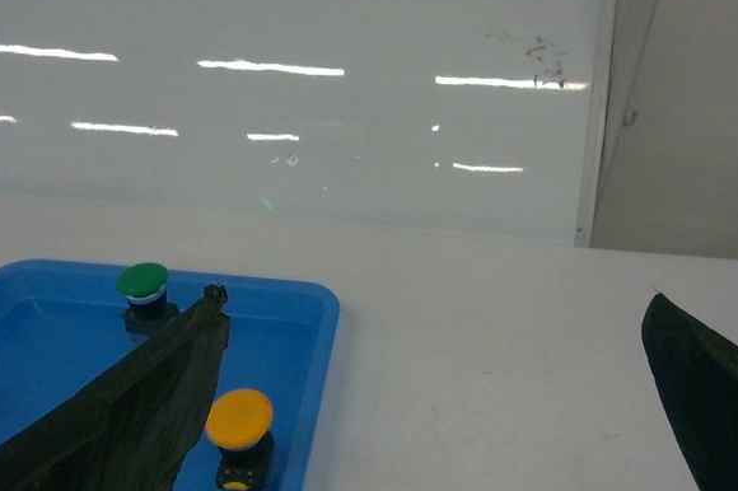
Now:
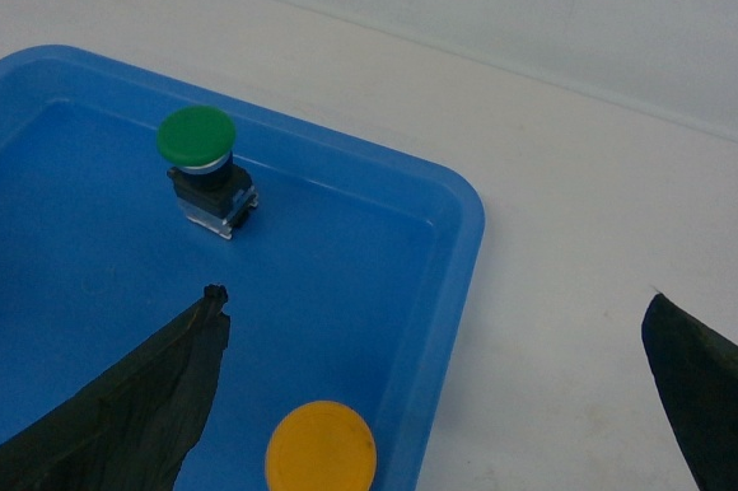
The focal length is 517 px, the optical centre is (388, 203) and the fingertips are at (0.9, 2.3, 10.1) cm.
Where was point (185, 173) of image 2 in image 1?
[134, 305]
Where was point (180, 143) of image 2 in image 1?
[131, 281]
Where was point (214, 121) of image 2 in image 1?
[153, 266]
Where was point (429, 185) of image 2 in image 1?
[300, 294]
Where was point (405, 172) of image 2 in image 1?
[282, 290]
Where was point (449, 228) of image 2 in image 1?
[316, 318]
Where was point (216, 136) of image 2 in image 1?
[156, 273]
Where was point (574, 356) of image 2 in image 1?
[416, 380]
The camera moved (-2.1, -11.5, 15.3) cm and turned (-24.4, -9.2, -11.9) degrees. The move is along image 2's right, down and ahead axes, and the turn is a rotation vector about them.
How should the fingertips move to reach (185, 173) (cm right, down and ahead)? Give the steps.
Same point in image 1: (134, 305)
Lens distortion: small
Corrected for the turn = (134, 305) rotated by (24.4, 9.2, 11.9) degrees = (233, 38)
Parallax in y = 38 − 173 = -135 px
Pixels from centre = 38 − 203 = -165 px
Depth = (focal length × move down − pixels from centre × move ahead) / parallax = (517 × (-11.5) − (-165) × 15.3) / (-135) = (-5945.5 − (-2524.5)) / (-135) = -3421 / (-135) = 25.3 cm
Right of the camera = (x − centre x) × depth / focal length = (185 − 388) × 25.3 / 517 = -9.9 cm
Down from the camera = (y − centre y) × depth / focal length = (173 − 203) × 25.3 / 517 = -1.5 cm
Offset = (right, down, depth) − fingertips = (-9.9, -1.5, 25.3) − (0.9, 2.3, 10.1) = (-10.8, -3.8, 15.2) cm
Between the fingers? no
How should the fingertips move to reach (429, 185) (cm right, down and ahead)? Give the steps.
Same point in image 1: (300, 294)
Lens distortion: small
Corrected for the turn = (300, 294) rotated by (24.4, 9.2, 11.9) degrees = (390, 60)
Parallax in y = 60 − 185 = -125 px
Pixels from centre = 60 − 203 = -143 px
Depth = (focal length × move down − pixels from centre × move ahead) / parallax = (517 × (-11.5) − (-143) × 15.3) / (-125) = (-5945.5 − (-2187.9)) / (-125) = -3757.6 / (-125) = 30.1 cm
Right of the camera = (x − centre x) × depth / focal length = (429 − 388) × 30.1 / 517 = 2.4 cm
Down from the camera = (y − centre y) × depth / focal length = (185 − 203) × 30.1 / 517 = -1.0 cm
Offset = (right, down, depth) − fingertips = (2.4, -1.0, 30.1) − (0.9, 2.3, 10.1) = (1.5, -3.3, 20.0) cm
Between the fingers? no
